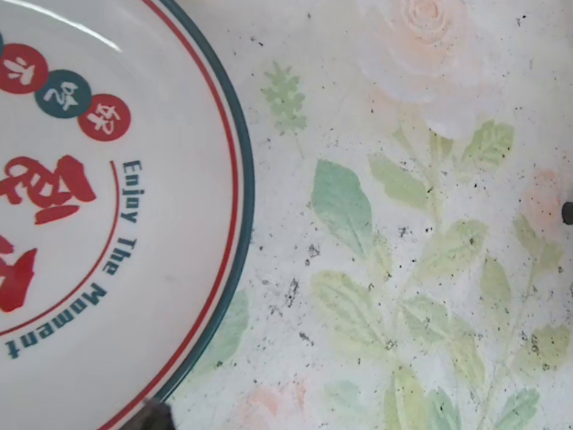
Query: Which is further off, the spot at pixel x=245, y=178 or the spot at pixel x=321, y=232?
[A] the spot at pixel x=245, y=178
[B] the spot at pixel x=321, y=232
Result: B
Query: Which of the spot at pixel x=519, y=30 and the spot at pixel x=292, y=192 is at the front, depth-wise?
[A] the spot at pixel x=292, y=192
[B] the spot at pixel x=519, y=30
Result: A
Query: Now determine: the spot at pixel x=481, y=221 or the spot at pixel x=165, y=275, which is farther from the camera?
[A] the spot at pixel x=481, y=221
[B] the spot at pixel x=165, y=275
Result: A
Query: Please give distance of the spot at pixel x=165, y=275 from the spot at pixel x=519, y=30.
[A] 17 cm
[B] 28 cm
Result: B
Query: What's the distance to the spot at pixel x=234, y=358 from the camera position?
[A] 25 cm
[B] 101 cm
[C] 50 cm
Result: A
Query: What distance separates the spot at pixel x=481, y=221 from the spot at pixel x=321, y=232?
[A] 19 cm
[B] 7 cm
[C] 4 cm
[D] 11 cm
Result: D
